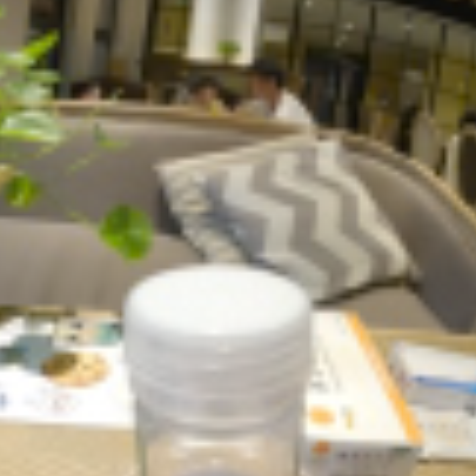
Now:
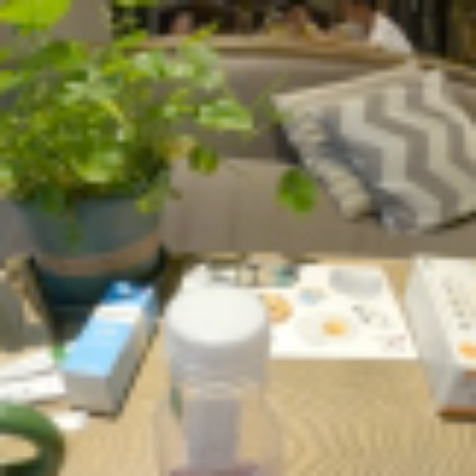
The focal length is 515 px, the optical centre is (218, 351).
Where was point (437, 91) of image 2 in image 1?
[332, 160]
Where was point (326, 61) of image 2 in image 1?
[217, 129]
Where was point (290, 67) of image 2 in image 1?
[180, 134]
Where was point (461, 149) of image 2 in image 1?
[353, 220]
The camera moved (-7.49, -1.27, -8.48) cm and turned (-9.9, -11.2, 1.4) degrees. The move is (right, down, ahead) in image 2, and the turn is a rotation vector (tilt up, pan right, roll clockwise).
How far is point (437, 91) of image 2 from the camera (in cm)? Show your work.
Match in image 1: (332, 160)
Lens distortion: too large to triangulate
Estimated depth: about 109.7 cm
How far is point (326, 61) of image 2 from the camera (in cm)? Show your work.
Match in image 1: (217, 129)
Lens distortion: too large to triangulate
Estimated depth: about 123.5 cm
